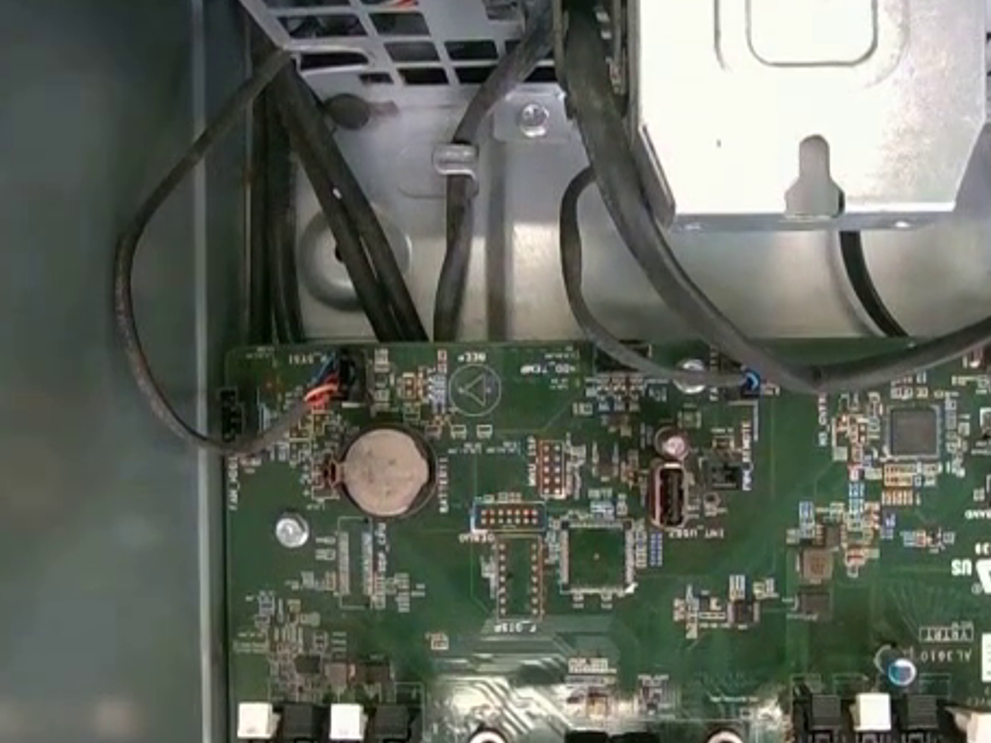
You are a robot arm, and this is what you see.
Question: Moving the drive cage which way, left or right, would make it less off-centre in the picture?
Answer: left

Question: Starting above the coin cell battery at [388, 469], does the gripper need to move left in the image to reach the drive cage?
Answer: no

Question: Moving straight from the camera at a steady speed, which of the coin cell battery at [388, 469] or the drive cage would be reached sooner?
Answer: the drive cage

